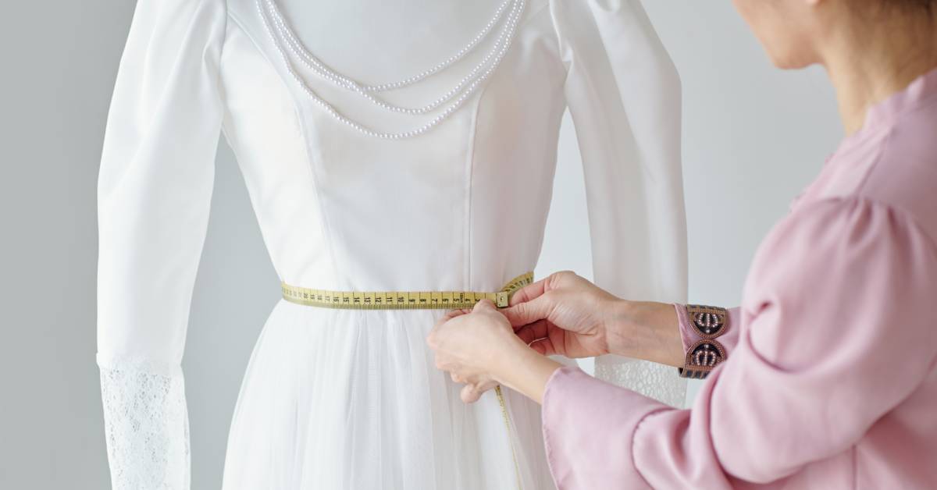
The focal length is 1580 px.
real length of the beaded bracelet: 0.2 feet
the yellow measuring tape at pixel (x=402, y=298) depth value: 5.0 feet
the beaded bracelet z distance from camera: 4.9 feet
